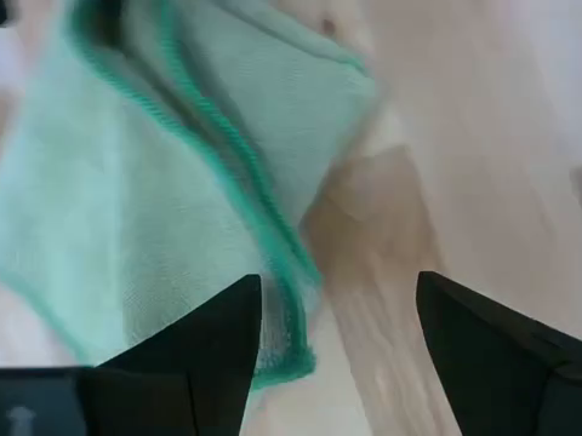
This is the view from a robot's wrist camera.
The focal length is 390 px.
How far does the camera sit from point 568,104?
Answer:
11.5 cm
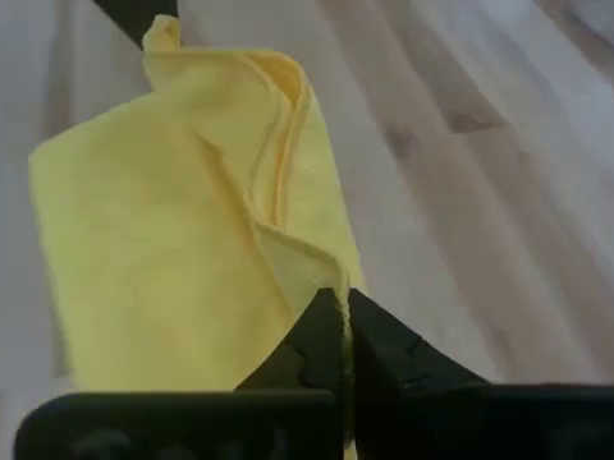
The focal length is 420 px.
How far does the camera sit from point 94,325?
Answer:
17.8 cm
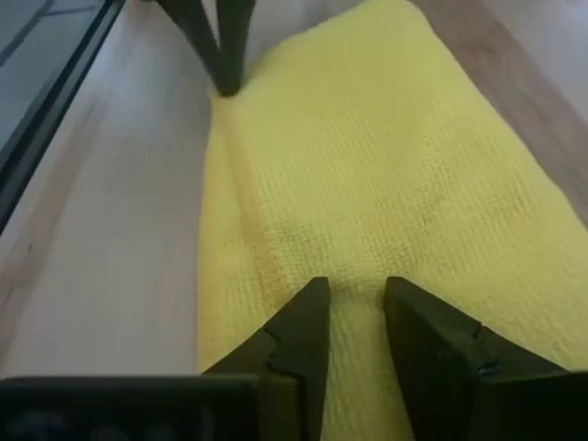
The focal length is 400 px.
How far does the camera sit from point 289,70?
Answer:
15.9 cm
